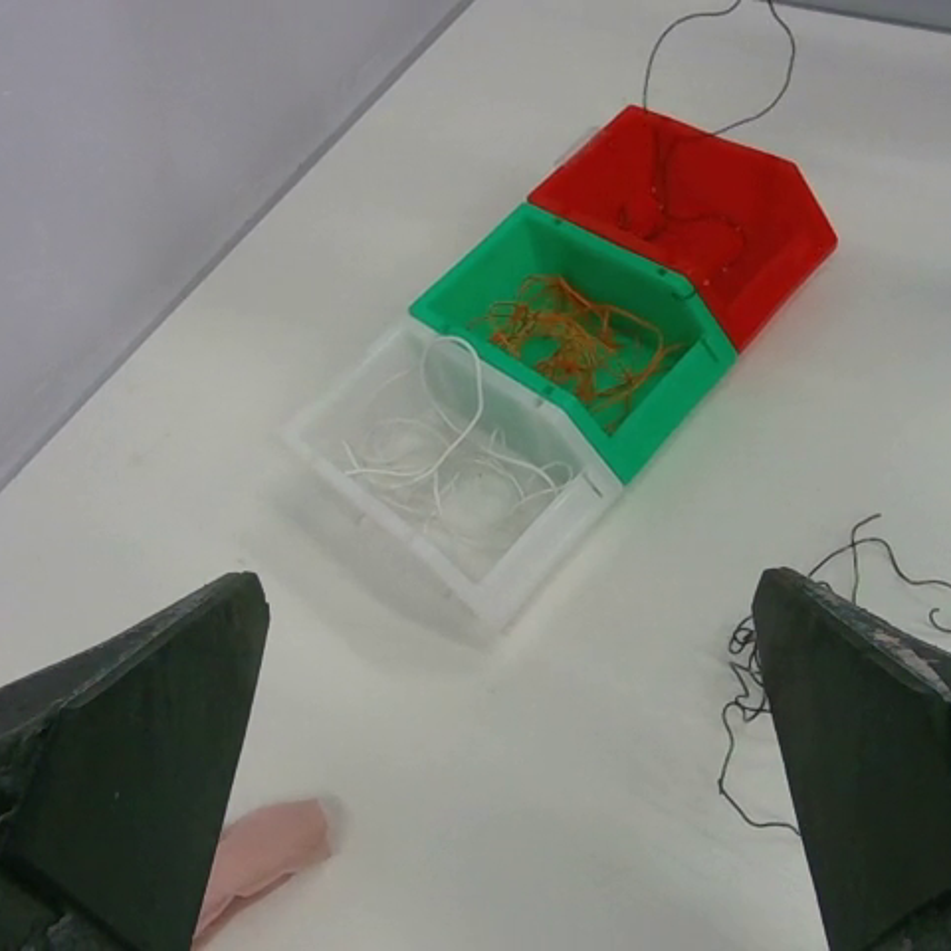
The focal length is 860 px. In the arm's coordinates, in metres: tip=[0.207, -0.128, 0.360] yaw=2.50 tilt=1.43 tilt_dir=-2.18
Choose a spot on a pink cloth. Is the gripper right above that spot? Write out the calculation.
Pink cloth: at (274, 841)
Going straight down, the gripper lands at: (667, 855)
Offset right in the image ≈ -0.199 m
Offset up in the image ≈ 0.007 m
Image right, in the arm's axes = (cos(yaw), sin(yaw)) = (cos(2.50), sin(2.50)) = (-0.801, 0.598)
Image up, in the arm's axes = (-sin(yaw), cos(yaw)) = (-0.598, -0.801)
Move = offset right × image right + offset up × image up = -0.199 × (-0.801, 0.598) + 0.007 × (-0.598, -0.801) = (0.155, -0.125) m
New position = tip + move = (0.207, -0.128) + (0.155, -0.125) = (0.362, -0.253) m
Length of the move = √(0.155² + (-0.125)²) = 0.199 m
Lined up (within 0.02 m)? 0.199 ≥ 0.02, so no
